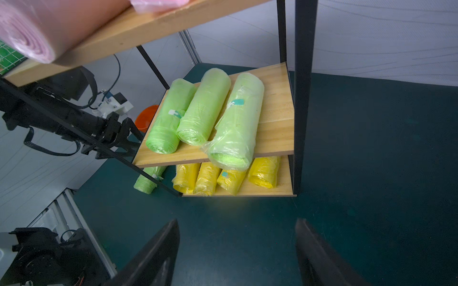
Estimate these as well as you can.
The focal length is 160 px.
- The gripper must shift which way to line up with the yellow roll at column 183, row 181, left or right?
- Left.
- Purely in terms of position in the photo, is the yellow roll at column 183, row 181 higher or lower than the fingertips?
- Higher.
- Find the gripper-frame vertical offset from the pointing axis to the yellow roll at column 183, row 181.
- 16.8 centimeters down.
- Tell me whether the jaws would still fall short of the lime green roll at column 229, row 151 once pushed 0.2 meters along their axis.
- No.
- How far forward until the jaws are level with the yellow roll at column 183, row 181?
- 24.3 centimeters.
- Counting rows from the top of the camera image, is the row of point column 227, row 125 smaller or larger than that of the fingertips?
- Smaller.
